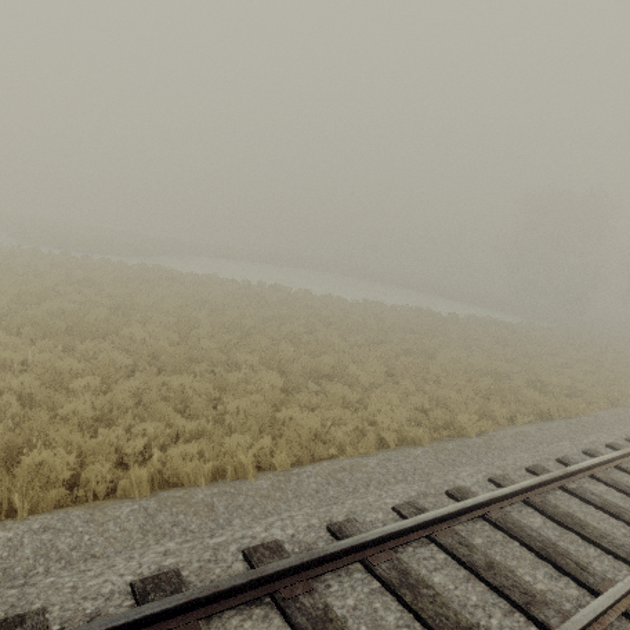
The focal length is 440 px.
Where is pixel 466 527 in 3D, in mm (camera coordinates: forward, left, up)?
(5823, -1821, -2589)

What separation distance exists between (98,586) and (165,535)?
0.99m

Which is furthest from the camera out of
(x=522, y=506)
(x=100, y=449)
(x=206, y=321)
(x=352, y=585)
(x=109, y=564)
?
(x=206, y=321)

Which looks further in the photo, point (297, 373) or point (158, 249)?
point (158, 249)

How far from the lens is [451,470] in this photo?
7.59 metres

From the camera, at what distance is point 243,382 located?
10.4 meters

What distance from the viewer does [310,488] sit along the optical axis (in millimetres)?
6137

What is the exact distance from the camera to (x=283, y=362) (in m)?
11.8

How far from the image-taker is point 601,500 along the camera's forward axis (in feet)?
23.8

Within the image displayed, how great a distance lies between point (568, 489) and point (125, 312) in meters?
12.5

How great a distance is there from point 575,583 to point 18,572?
5599mm

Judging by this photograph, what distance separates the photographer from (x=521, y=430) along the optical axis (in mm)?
10329

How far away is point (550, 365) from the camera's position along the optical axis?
20.3 m

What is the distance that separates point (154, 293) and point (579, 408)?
14970 mm

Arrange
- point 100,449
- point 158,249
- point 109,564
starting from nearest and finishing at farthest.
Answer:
point 109,564 → point 100,449 → point 158,249

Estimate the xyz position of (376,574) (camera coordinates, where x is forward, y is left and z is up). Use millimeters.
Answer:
(4562, -569, -2512)

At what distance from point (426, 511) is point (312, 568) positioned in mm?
2033

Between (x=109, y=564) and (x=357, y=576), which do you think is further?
(x=357, y=576)

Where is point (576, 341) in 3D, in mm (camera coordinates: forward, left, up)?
(28518, -15636, -1519)

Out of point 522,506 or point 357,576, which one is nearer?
point 357,576

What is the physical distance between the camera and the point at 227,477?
608 cm
